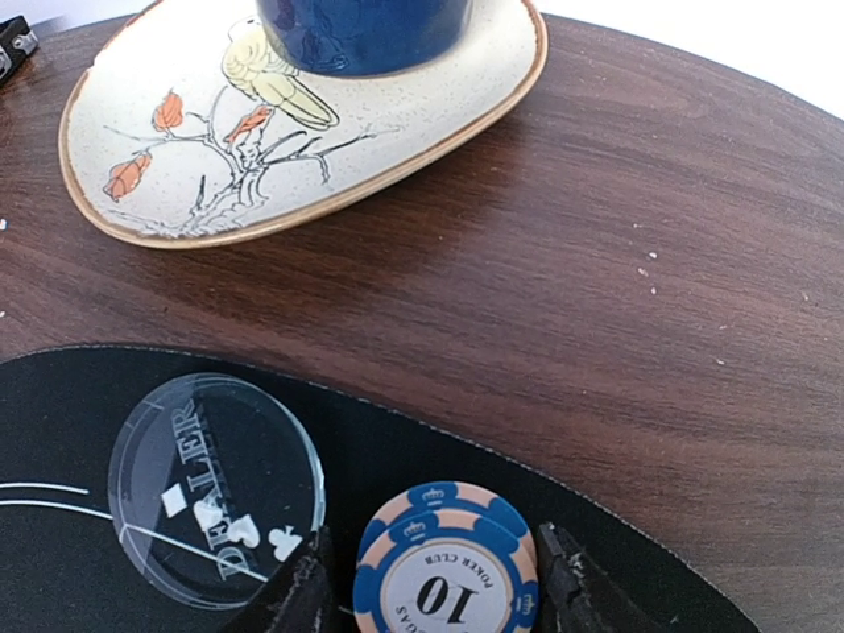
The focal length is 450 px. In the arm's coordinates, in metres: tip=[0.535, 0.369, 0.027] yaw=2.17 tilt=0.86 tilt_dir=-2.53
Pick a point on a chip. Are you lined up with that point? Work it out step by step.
Chip: at (446, 570)
Going straight down, the gripper lands at: (435, 552)
Offset right in the picture ≈ 0.001 m
Offset up in the picture ≈ -0.003 m
Picture right, in the arm's axes = (cos(yaw), sin(yaw)) = (cos(2.17), sin(2.17)) = (-0.564, 0.826)
Picture up, in the arm's axes = (-sin(yaw), cos(yaw)) = (-0.826, -0.564)
Move = offset right × picture right + offset up × picture up = 0.001 × (-0.564, 0.826) + (-0.003) × (-0.826, -0.564) = (0.002, 0.003) m
Target = tip + move = (0.535, 0.369) + (0.002, 0.003) = (0.537, 0.372) m
Length of the move = √(0.002² + 0.003²) = 0.004 m
Lined up (within 0.02 m)? 0.004 < 0.02, so yes
